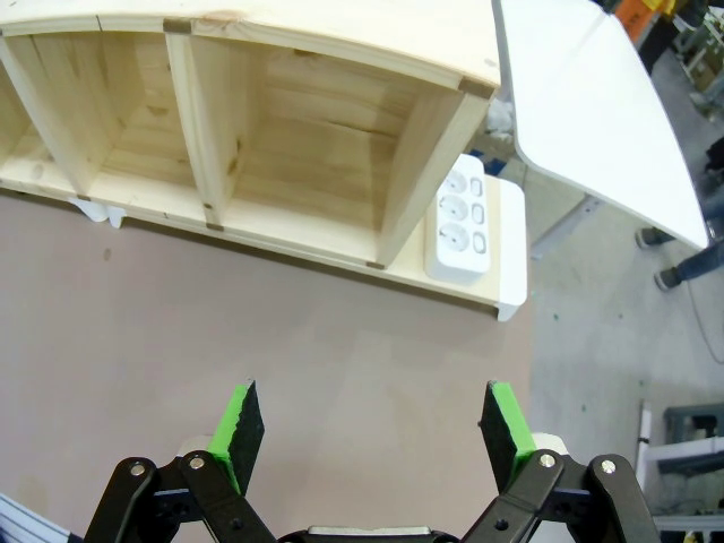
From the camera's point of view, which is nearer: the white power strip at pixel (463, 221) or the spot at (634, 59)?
the white power strip at pixel (463, 221)
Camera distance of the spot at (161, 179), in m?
about 0.449 meters
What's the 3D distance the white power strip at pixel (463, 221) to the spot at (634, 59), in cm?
about 128.2 centimeters
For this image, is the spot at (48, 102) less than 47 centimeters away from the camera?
yes
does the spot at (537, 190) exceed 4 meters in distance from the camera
no
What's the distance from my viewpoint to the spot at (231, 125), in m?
about 0.369 meters
